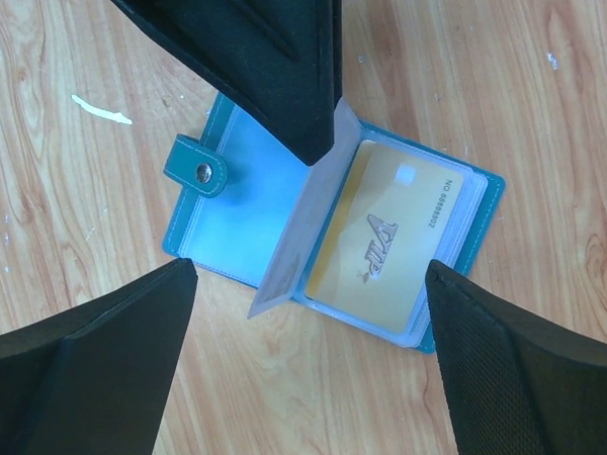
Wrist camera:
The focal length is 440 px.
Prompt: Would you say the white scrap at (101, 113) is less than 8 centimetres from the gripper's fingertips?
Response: No

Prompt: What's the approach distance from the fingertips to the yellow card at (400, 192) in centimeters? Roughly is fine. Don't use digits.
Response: Seven centimetres

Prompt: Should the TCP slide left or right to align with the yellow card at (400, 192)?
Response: Right

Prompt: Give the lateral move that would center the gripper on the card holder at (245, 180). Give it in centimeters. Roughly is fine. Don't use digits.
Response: Three centimetres to the left

